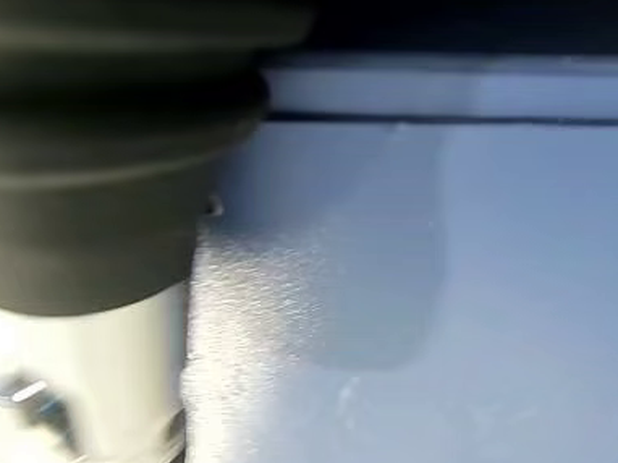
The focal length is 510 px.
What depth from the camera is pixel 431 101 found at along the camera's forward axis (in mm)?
70

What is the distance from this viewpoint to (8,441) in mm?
142

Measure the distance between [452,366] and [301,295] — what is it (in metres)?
0.033

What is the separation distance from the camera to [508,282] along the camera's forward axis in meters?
0.083

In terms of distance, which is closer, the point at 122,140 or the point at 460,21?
the point at 122,140

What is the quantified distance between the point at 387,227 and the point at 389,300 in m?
0.016

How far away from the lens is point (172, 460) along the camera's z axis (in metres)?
0.104

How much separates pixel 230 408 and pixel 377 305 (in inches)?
2.33

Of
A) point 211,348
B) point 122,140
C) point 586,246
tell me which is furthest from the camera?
point 211,348

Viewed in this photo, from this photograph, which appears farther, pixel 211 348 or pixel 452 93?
pixel 211 348

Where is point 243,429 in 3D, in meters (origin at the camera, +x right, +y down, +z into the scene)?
(-0.022, 0.068, 0.180)

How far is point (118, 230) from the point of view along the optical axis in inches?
2.58

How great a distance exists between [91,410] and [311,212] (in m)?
0.048

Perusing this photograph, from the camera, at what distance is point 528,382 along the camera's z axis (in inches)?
3.83

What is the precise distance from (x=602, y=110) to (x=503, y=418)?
70mm

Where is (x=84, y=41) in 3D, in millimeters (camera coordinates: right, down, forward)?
(-21, -18, 49)

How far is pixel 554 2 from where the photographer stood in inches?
3.27

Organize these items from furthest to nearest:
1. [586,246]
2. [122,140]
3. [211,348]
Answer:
[211,348] > [586,246] > [122,140]

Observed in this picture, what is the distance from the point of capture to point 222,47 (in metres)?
0.057

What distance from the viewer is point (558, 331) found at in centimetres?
8.8

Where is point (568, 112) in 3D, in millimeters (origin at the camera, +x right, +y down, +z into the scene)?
(36, -16, 67)

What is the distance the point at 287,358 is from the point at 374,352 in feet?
0.062
